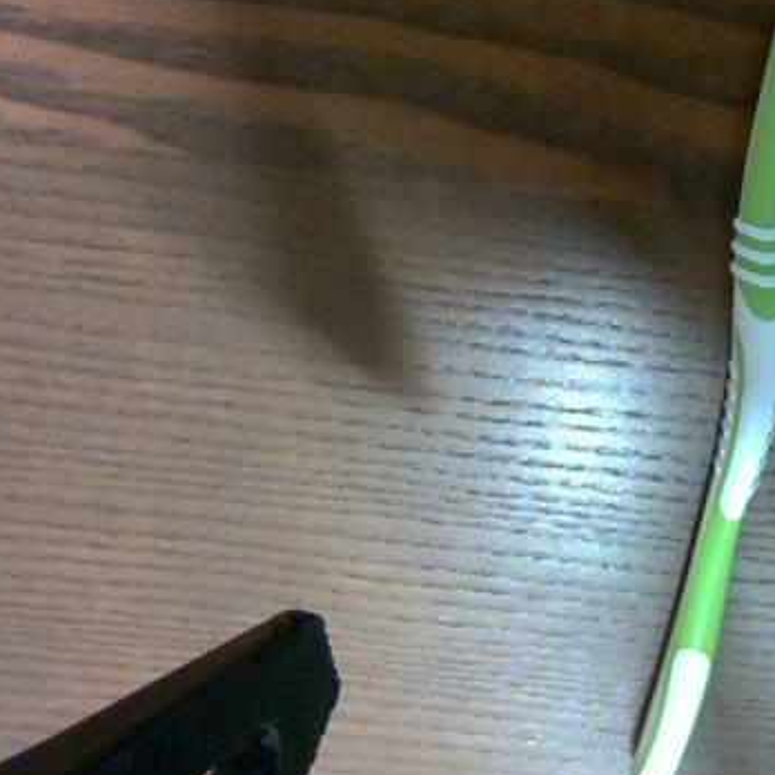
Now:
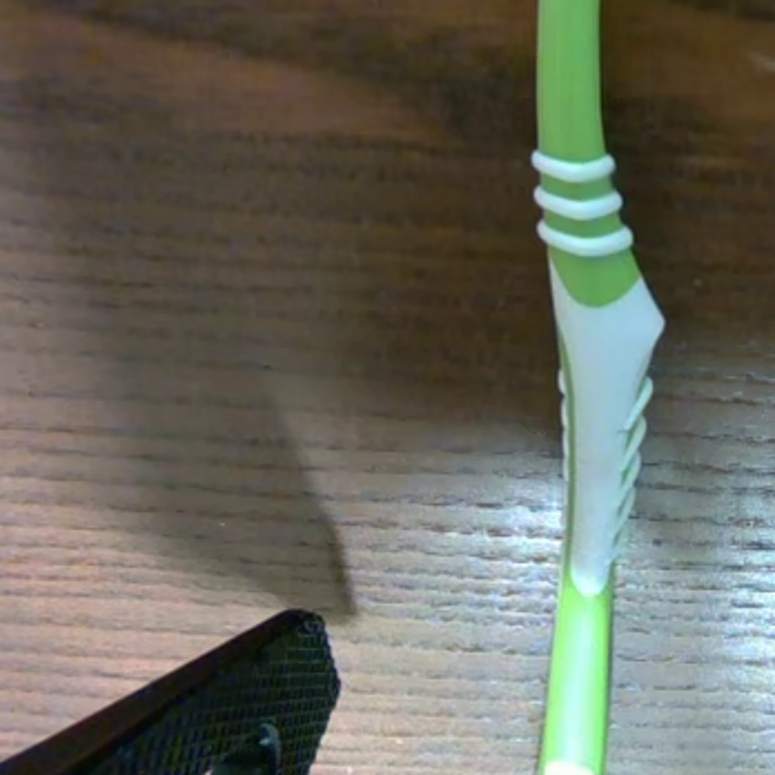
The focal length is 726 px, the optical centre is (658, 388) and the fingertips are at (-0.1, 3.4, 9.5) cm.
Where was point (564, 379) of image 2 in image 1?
[736, 369]
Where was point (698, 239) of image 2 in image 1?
out of view
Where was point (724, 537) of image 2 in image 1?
out of view
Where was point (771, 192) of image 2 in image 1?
out of view
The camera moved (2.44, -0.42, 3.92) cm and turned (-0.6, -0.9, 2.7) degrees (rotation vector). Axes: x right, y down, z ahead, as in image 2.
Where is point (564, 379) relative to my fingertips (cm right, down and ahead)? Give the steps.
In image 1: (736, 369)
Lens distortion: small
With the camera's turn undone = (736, 369) rotated by (0.6, 0.9, -2.7) degrees = (746, 357)
Shift in x = 746 - 564 = 182 px
Pixels from centre = 746 - 658 = 88 px
Depth = (focal length · move right - pixels from centre · move ahead) / shift = (726 · 2.44 - 88 · 3.92) / 182 = (1771.44 - 344.96) / 182 = 1426.48 / 182 = 7.8 cm
Right of the camera = (x - centre x) · depth / focal length = (564 - 658) · 7.8 / 726 = -1.0 cm
Down from the camera = (y - centre y) · depth / focal length = (379 - 388) · 7.8 / 726 = -0.1 cm
Offset = (right, down, depth) - fingertips = (-1.0, -0.1, 7.8) - (-0.1, 3.4, 9.5) = (-0.9, -3.5, -1.7) cm
Would closing now pinch that exact spot? no
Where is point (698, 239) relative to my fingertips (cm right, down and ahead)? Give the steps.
In image 1: out of view, so can't triangulate
Depth ≈ 8.2 cm
Right of the camera = (x - centre x) · depth / focal length = (698 - 658) · 8.2 / 726 = 0.5 cm
Down from the camera = (y - centre y) · depth / focal length = (239 - 388) · 8.2 / 726 = -1.7 cm
Offset = (right, down, depth) - fingertips = (0.5, -1.7, 8.2) - (-0.1, 3.4, 9.5) = (0.6, -5.1, -1.3) cm
Would closing now pinch that exact spot? no
